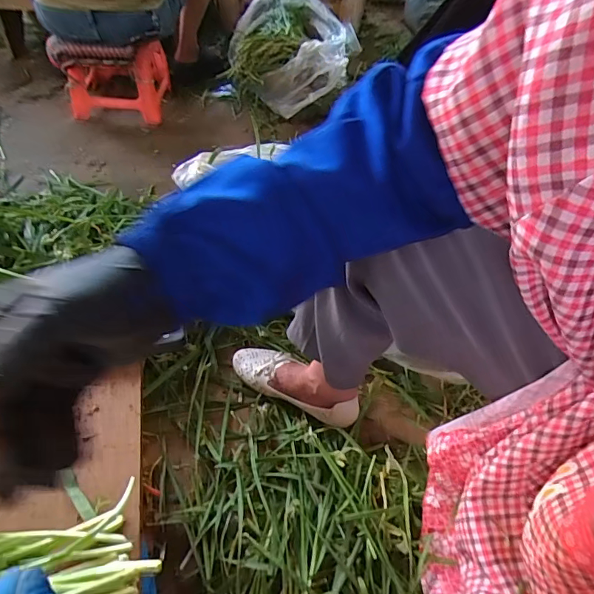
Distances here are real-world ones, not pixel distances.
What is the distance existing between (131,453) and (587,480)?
0.358 metres

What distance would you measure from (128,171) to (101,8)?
1.231ft

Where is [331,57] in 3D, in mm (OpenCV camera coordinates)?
(103, -716, 1315)

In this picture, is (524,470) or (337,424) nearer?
(524,470)

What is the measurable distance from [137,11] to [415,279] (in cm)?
105.9

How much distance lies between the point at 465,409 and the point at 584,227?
2.020 ft

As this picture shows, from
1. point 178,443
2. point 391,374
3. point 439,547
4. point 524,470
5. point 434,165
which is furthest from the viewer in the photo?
point 391,374

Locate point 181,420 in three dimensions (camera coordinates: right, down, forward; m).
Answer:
(-0.184, 0.197, 0.699)

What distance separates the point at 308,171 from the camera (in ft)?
0.870

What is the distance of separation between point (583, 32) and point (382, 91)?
0.125 m

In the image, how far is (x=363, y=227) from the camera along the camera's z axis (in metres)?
0.285

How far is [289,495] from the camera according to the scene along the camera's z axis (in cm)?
60.9

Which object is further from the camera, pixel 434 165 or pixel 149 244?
pixel 434 165

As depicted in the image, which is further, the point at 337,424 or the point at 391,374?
the point at 391,374

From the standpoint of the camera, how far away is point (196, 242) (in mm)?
245

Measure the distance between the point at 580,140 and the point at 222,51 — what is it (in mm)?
1735

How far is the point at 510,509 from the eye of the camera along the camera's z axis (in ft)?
1.285

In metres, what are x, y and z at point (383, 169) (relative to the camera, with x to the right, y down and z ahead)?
(0.053, -0.077, 0.267)

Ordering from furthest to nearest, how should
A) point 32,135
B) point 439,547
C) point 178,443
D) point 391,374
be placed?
point 32,135 > point 391,374 > point 178,443 > point 439,547

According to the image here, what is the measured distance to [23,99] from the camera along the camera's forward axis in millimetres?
1317

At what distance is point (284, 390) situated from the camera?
70.9 centimetres

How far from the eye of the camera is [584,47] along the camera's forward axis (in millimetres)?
164

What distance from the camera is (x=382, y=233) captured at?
294 mm
